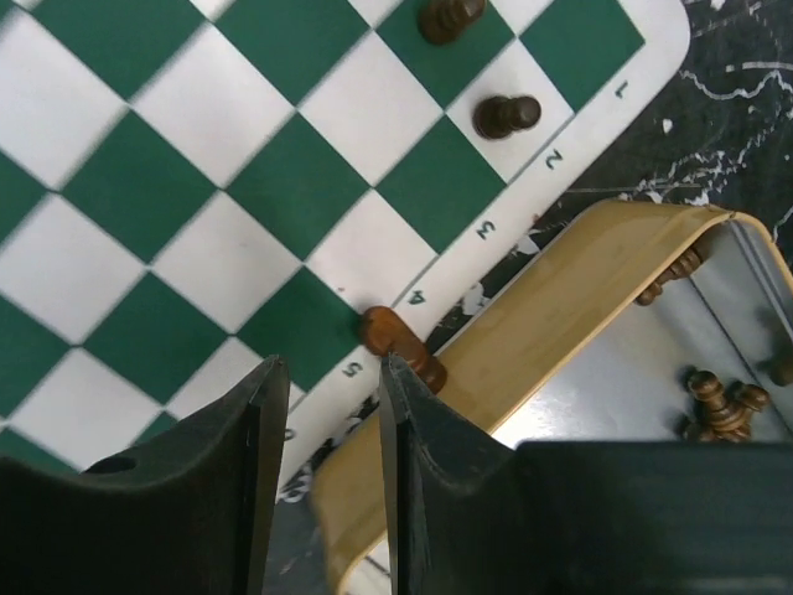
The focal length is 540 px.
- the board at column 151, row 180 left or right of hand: Left.
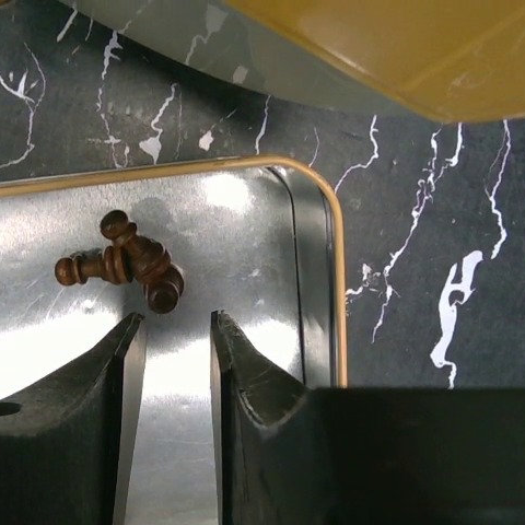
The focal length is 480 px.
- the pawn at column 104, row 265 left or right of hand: Left.
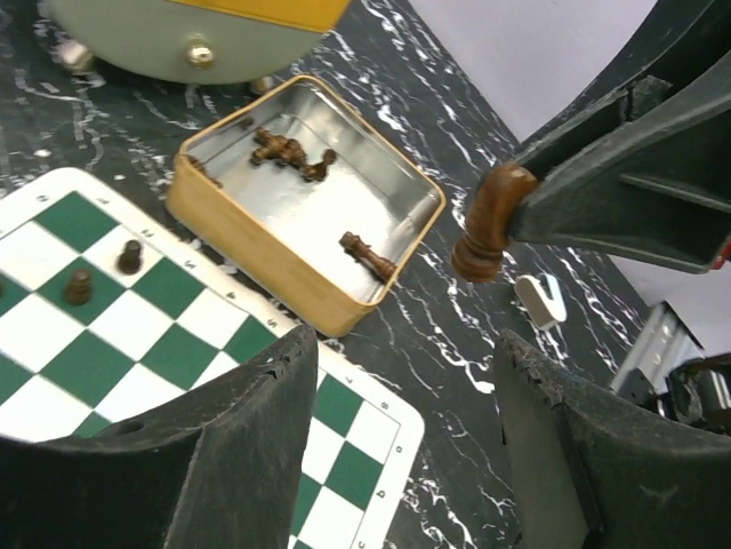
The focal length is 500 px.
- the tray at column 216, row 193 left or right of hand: Left.
